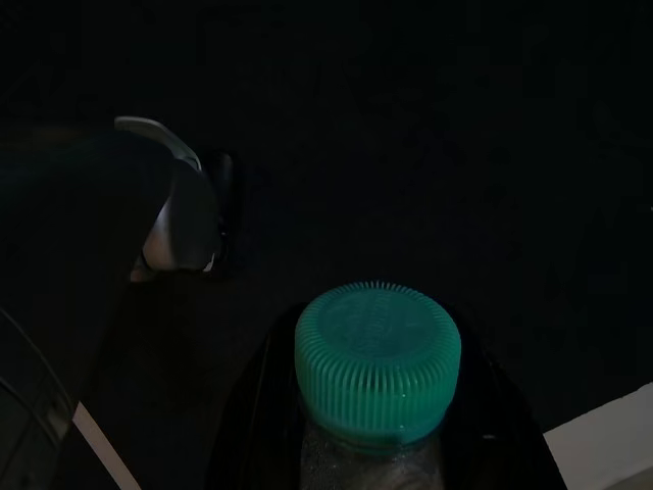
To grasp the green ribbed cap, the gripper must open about 0.027 m.
